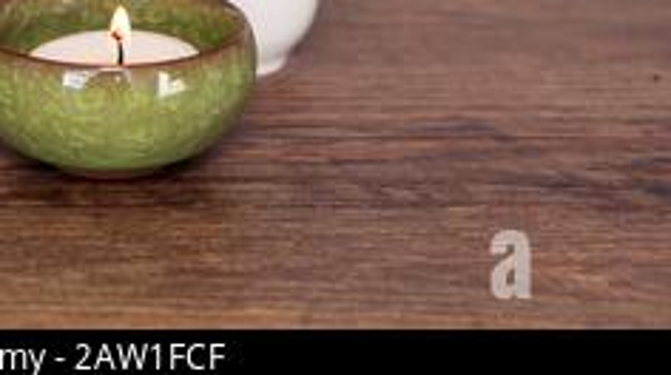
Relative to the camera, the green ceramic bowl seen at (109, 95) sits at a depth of 25.7 in.
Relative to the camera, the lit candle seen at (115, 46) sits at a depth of 26.6 in.
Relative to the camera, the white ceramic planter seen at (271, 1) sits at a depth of 28.9 in.
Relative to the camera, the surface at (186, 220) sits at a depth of 26.0 in.
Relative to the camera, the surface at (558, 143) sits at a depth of 27.7 in.
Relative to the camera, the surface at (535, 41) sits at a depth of 30.5 in.
